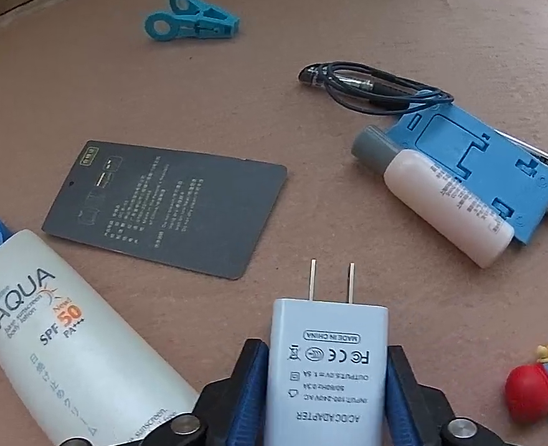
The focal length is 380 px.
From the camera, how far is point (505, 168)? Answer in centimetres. About 14.0cm.
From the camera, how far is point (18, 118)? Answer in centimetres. About 18.1cm.
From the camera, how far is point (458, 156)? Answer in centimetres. About 14.8cm.
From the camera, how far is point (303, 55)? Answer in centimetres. About 19.1cm.
